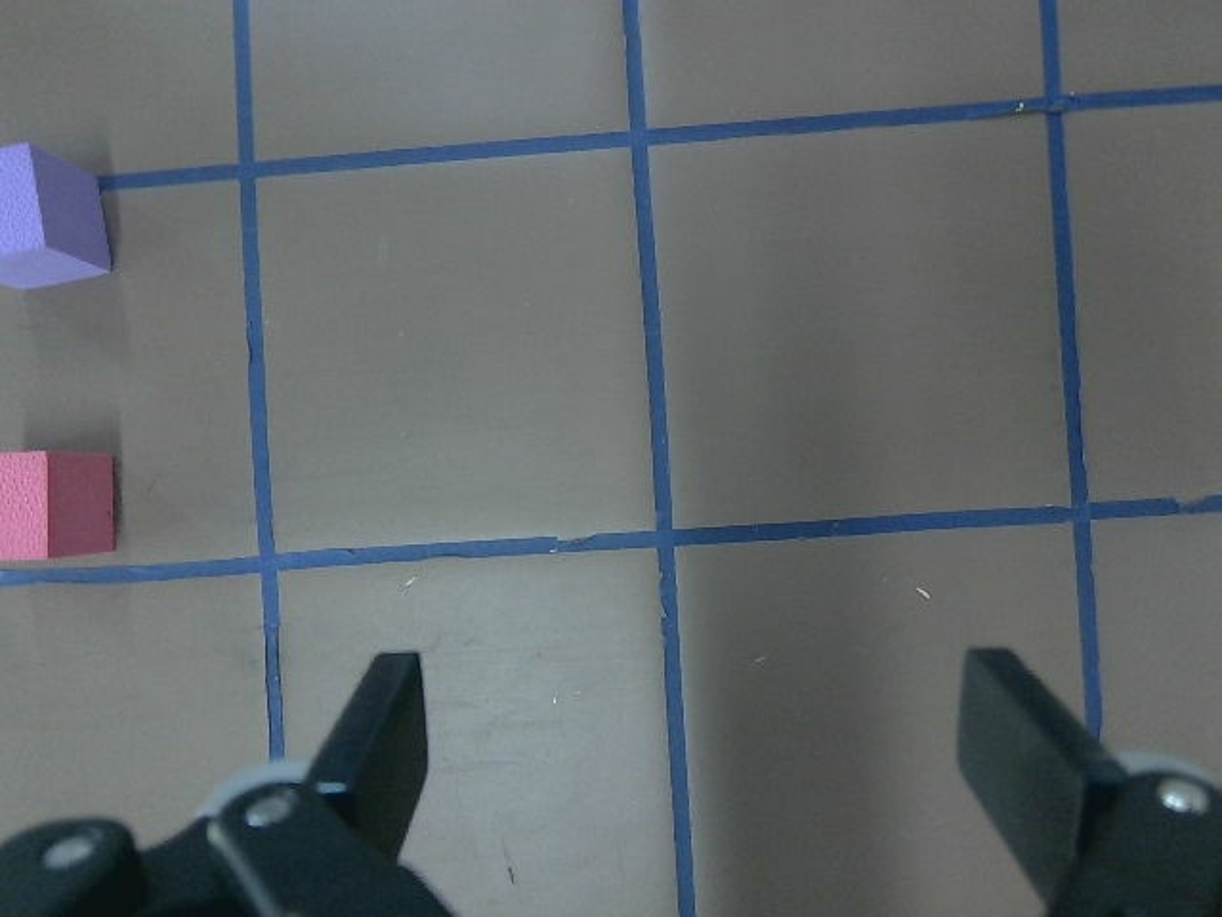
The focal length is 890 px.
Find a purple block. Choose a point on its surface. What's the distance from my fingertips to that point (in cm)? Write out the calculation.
Where the fingertips would meet: at (690, 672), depth ≈ 15.9 cm
Purple block: at (52, 228), depth ≈ 49.8 cm
Forward = object depth − fingertip depth = 49.8 − 15.9 = 33.9 cm
Right of the fingertips ≈ -33.4 cm
Down from the fingertips ≈ -16.6 cm
Distance = √(forward² + right² + down²) = √(33.9² + (-33.4)² + (-16.6)²) = 50.4 cm
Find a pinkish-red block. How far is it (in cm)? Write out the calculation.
Location: (58, 495)
Edge pixels: (57, 453), (57, 556)
Apparent size = 556 − 453 = 103 px
Real size ≈ 5.7 cm
Depth = focal length × real size / apparent size = 890 × 5.7 / 103 = 49.3 cm
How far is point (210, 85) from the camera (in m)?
0.546
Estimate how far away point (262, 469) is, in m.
0.541
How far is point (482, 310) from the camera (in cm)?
53.6
